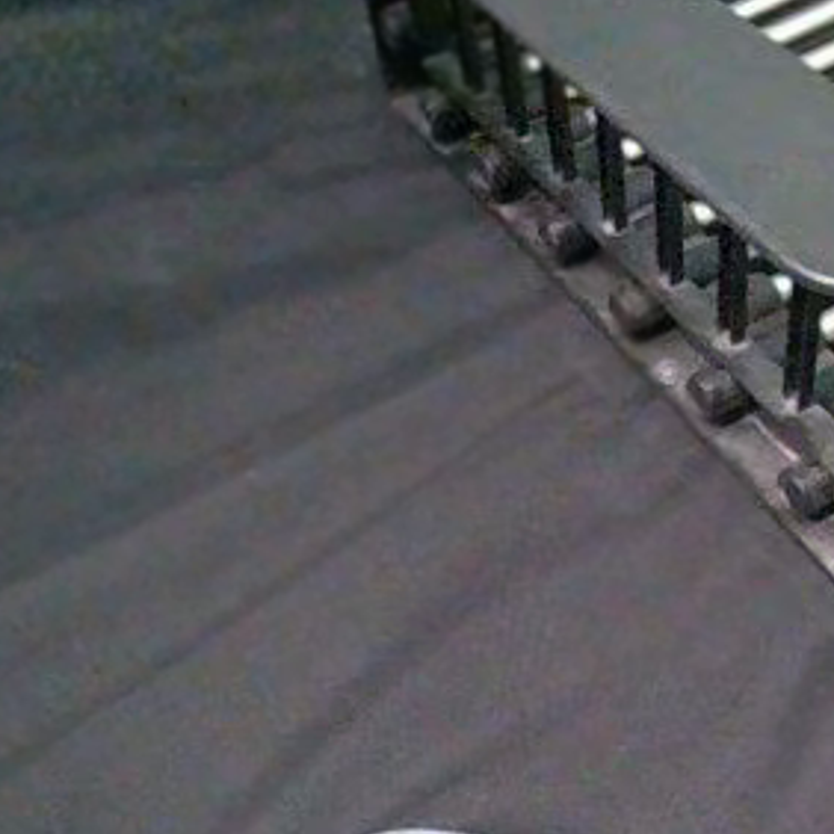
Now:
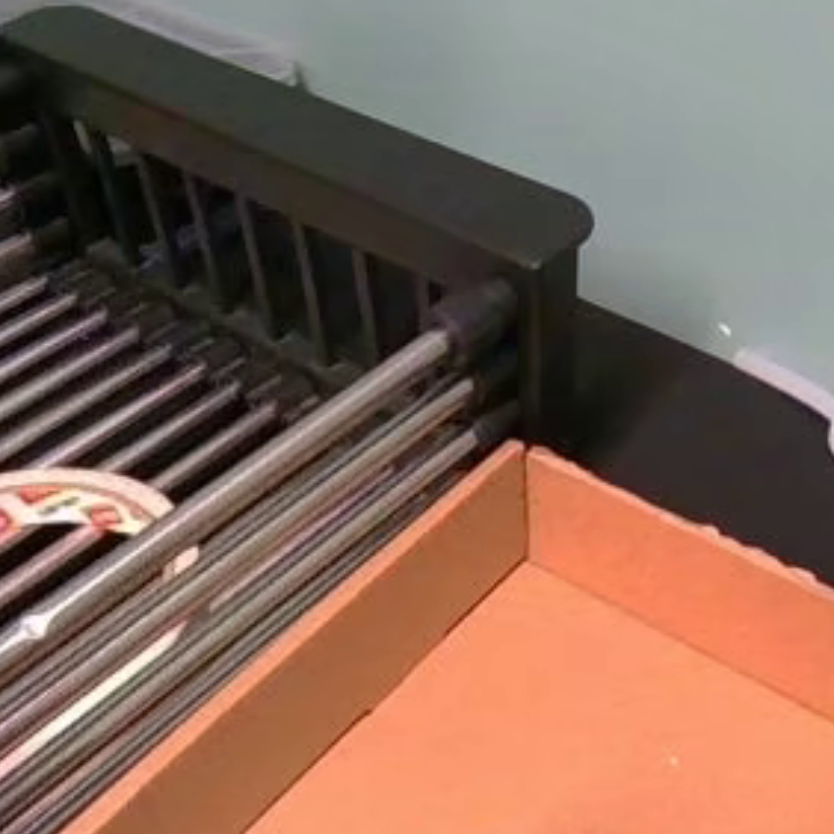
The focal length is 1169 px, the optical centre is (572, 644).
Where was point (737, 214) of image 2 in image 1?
out of view
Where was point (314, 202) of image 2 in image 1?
out of view
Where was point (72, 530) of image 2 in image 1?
out of view
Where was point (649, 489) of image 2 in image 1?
out of view
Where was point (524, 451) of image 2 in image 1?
out of view
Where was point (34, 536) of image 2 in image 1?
out of view
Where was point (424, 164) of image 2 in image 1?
out of view
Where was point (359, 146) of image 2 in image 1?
out of view
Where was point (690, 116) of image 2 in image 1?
out of view
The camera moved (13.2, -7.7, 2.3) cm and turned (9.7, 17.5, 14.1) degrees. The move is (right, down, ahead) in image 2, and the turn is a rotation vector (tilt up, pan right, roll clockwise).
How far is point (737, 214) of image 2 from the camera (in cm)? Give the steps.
Match in image 1: out of view, so can't triangulate
Estimated depth ≈ 34.0 cm
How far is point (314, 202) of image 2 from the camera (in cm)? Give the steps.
Match in image 1: out of view, so can't triangulate
Estimated depth ≈ 29.4 cm
